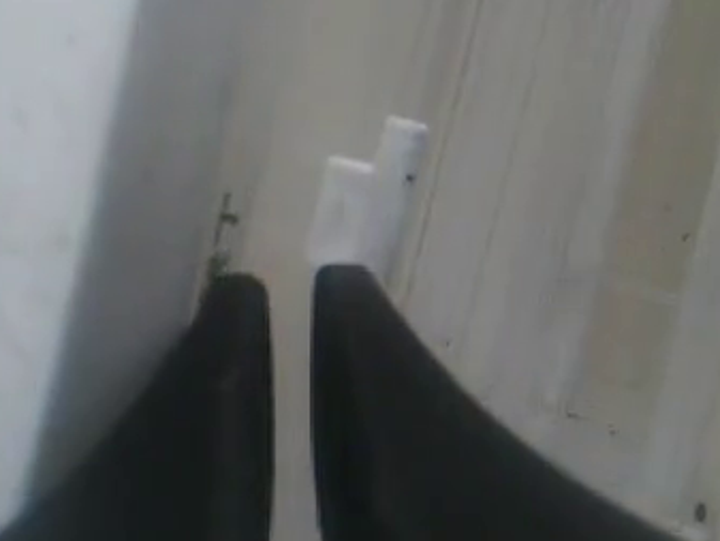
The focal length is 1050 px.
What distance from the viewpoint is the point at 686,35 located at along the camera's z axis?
0.29 meters

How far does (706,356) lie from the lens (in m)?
0.29

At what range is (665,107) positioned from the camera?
0.973ft

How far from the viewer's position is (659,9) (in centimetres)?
29.6

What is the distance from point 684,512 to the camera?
0.969 ft

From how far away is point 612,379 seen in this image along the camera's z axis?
0.30 m

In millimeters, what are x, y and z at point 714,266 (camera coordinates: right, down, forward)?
(93, -2, 291)

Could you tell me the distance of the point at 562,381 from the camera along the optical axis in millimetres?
312

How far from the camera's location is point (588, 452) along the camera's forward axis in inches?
12.11

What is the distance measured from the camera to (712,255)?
0.29 meters
